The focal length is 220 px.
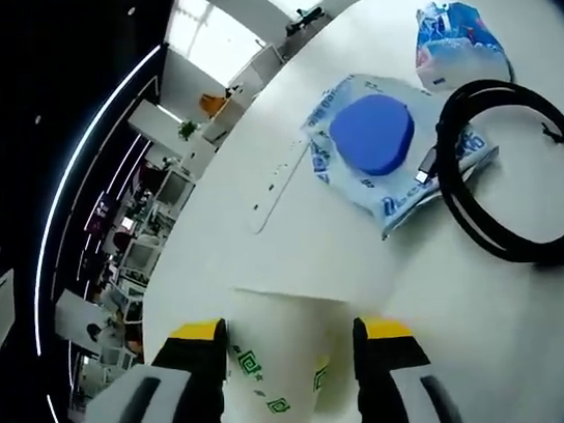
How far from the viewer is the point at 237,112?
220.2 centimetres

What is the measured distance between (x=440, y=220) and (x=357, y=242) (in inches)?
2.57

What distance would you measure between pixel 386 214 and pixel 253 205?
0.764 feet

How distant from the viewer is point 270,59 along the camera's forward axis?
1693mm

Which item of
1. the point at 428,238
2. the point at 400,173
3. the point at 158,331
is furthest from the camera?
the point at 158,331

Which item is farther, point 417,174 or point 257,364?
point 417,174

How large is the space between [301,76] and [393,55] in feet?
1.19

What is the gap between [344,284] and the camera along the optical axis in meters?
0.15

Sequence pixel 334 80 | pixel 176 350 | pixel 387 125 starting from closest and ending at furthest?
1. pixel 176 350
2. pixel 387 125
3. pixel 334 80

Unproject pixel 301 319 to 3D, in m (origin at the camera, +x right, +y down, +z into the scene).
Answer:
(0.008, 0.048, 0.088)

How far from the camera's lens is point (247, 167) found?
45.4 centimetres

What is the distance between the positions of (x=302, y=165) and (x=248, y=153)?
255mm

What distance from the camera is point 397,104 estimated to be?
0.536 ft

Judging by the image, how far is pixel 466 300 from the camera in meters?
0.08

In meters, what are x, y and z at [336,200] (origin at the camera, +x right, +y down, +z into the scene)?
(0.050, -0.010, 0.199)

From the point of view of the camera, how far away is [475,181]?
0.334ft

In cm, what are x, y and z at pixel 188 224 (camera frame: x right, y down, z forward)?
(-28.9, 3.9, 63.4)

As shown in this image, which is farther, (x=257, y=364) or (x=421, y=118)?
(x=421, y=118)

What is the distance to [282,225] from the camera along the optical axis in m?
0.25

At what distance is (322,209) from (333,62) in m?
0.43

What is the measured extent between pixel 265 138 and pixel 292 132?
0.12 meters

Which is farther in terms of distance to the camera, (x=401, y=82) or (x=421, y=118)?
(x=401, y=82)

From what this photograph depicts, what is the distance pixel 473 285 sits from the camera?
0.262ft
